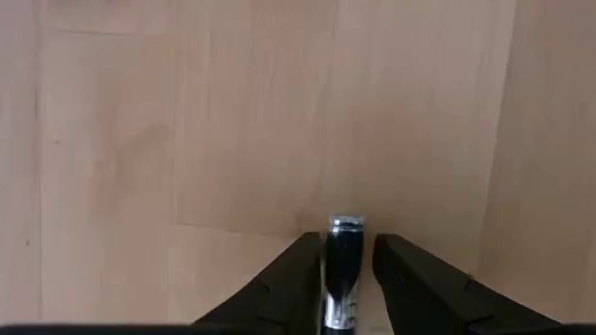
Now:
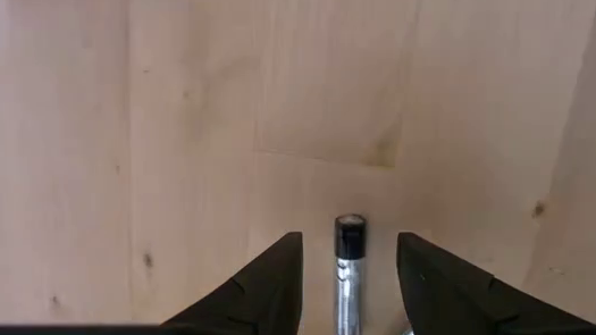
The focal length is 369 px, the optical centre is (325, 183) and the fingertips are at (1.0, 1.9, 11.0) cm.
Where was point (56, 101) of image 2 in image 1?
out of view
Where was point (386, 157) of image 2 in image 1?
[304, 229]
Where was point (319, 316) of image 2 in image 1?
out of view
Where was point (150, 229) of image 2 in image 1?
[61, 305]
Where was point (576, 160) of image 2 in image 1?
[504, 227]
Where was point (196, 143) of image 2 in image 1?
[110, 215]
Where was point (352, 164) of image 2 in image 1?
[270, 236]
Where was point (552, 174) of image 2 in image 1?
[480, 242]
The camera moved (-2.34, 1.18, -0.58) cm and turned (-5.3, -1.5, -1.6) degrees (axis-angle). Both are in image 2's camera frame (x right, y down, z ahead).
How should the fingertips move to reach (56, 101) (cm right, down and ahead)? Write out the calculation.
Match in image 1: out of view, so can't triangulate
Estimated depth: about 13.8 cm
Right of the camera = (x - centre x) * depth / focal length = (56 - 325) * 13.8 / 369 = -10.1 cm
Down from the camera = (y - centre y) * depth / focal length = (101 - 183) * 13.8 / 369 = -3.1 cm
From the fingertips = (right, down, depth) - fingertips = (-10.1, -3.1, 13.8) - (1.0, 1.9, 11.0) = (-11.1, -5.0, 2.8) cm
Is that point where the fingertips would close? no
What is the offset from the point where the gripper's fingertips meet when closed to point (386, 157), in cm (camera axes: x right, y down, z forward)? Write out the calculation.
Match in image 1: (304, 229)
Lens distortion: small
Without the rotation = (304, 229) rotated by (5.3, 1.5, 1.6) degrees = (313, 194)
Parallax in x = 313 - 386 = -73 px
Pixels from centre = 313 - 325 = -12 px
Depth = (focal length * move right - pixels from centre * move ahead) / parallax = (369 * (-2.34) - (-12) * (-0.58)) / (-73) = (-863.46 - 6.96) / (-73) = -870.42 / (-73) = 11.9 cm
Right of the camera = (x - centre x) * depth / focal length = (386 - 325) * 11.9 / 369 = 2.0 cm
Down from the camera = (y - centre y) * depth / focal length = (157 - 183) * 11.9 / 369 = -0.8 cm
From the fingertips = (right, down, depth) - fingertips = (2.0, -0.8, 11.9) - (1.0, 1.9, 11.0) = (1.0, -2.7, 0.9) cm
Is that point where the fingertips would close? no
